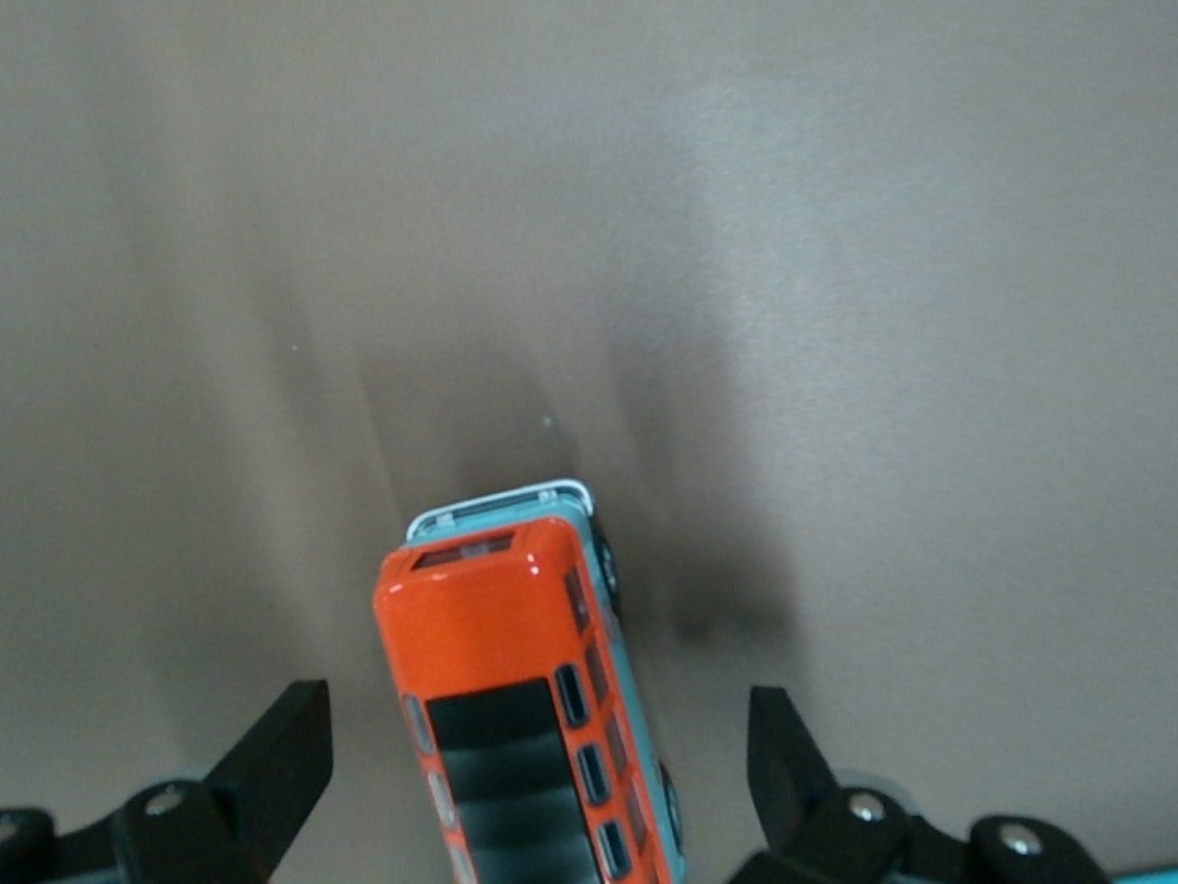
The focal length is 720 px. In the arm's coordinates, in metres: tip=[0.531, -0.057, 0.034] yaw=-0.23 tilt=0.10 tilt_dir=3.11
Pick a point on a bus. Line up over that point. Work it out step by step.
Bus: at (525, 719)
Going straight down, the gripper lands at: (546, 704)
Offset right in the image ≈ -0.001 m
Offset up in the image ≈ 0.008 m (as if seen from straight overhead; perspective puts the point's pixel below the landing spot)
Image right, in the arm's axes = (cos(yaw), sin(yaw)) = (cos(-0.23), sin(-0.23)) = (0.974, -0.228)
Image up, in the arm's axes = (-sin(yaw), cos(yaw)) = (0.228, 0.974)
Move = offset right × image right + offset up × image up = -0.001 × (0.974, -0.228) + 0.008 × (0.228, 0.974) = (0.001, 0.008) m
Goal = tip + move = (0.531, -0.057) + (0.001, 0.008) = (0.532, -0.049) m
Length of the move = √(0.001² + 0.008²) = 0.008 m
Lined up before the move (within 0.02 m)? 0.008 < 0.02, so yes
